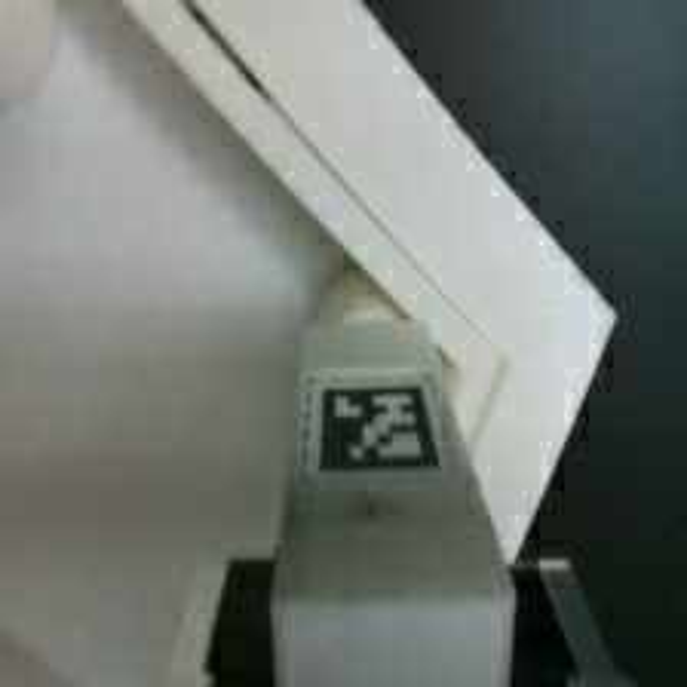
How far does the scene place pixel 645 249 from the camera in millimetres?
150

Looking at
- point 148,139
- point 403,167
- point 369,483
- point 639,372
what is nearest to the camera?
point 369,483

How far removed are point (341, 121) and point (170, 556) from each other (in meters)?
0.099

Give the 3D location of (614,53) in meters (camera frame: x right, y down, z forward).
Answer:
(0.077, -0.046, 0.140)

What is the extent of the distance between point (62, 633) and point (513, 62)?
17.4 centimetres

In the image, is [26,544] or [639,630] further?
[639,630]

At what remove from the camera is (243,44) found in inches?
4.21

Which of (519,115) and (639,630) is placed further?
(639,630)

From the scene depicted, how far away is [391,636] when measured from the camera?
60mm

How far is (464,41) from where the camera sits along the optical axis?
0.450ft

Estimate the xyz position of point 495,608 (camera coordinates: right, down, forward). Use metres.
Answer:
(0.018, 0.019, 0.060)

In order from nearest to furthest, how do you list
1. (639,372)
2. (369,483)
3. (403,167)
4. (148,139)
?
1. (369,483)
2. (403,167)
3. (148,139)
4. (639,372)

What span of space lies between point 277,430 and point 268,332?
18 mm

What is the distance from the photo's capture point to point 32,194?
0.135 m

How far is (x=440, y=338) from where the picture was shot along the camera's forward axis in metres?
0.121

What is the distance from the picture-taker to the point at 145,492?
0.501ft

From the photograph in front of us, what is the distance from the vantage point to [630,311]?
15.3 cm

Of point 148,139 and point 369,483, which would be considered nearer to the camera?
point 369,483

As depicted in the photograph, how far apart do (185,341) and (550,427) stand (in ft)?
0.340

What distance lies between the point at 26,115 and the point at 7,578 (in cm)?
8.4

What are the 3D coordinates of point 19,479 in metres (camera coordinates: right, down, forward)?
(-0.101, 0.025, 0.150)

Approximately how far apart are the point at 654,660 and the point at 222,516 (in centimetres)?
15.7

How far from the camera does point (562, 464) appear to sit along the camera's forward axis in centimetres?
16.1
